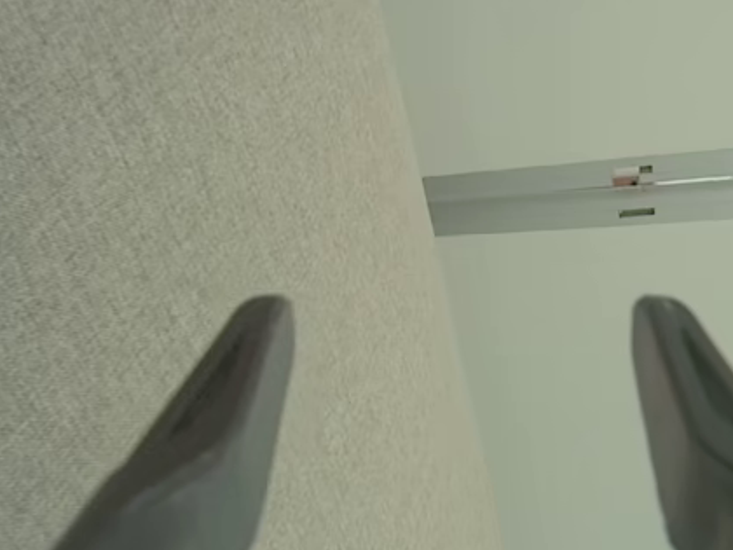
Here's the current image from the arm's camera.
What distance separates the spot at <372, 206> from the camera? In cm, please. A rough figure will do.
about 38 cm

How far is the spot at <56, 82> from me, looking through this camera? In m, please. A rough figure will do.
about 0.20 m

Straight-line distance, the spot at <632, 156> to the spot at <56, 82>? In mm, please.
about 672 mm

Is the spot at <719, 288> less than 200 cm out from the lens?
yes

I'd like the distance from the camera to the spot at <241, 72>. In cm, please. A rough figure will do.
about 27 cm

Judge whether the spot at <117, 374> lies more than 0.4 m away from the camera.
no

